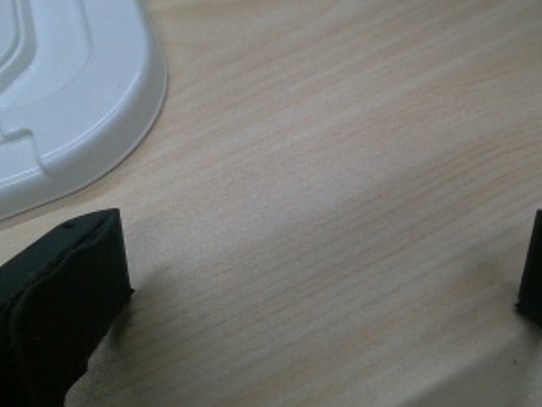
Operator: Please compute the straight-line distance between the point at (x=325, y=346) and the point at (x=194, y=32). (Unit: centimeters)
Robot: 11.0 cm
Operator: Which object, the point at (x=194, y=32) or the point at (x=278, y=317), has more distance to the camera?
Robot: The point at (x=194, y=32)
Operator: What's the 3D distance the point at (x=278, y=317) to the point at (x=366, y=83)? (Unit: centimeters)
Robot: 7.8 cm
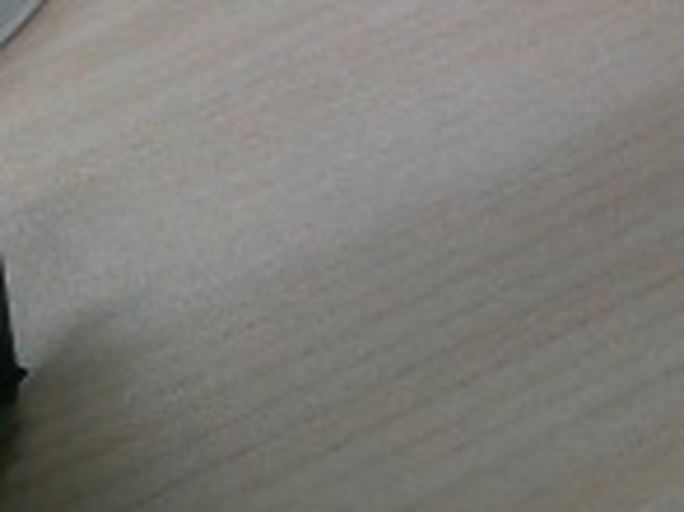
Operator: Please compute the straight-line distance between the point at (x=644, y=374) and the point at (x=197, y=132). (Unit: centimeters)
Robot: 5.4 cm
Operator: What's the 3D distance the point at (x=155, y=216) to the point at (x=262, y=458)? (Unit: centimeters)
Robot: 2.8 cm
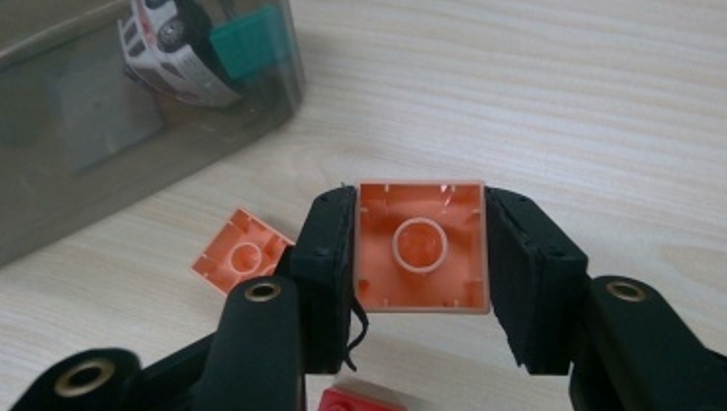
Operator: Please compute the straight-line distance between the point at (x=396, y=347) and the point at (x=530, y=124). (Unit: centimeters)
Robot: 12.3 cm
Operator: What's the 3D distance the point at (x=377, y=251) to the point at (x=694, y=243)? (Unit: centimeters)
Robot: 15.9 cm
